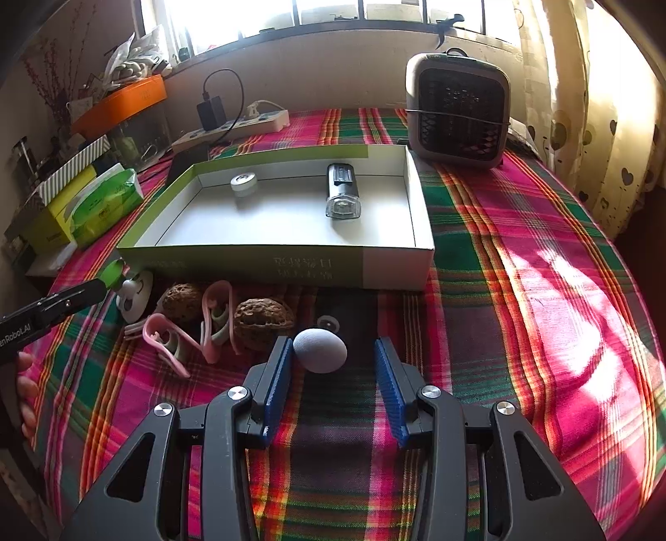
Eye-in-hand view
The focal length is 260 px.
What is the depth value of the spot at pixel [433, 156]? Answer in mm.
252
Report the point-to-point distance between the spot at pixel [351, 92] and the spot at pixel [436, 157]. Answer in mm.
355
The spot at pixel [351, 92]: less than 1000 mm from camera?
yes
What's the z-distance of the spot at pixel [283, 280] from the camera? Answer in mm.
159
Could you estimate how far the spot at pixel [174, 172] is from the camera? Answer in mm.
320
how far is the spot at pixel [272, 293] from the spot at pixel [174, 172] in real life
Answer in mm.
313
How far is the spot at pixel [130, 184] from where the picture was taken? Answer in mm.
263
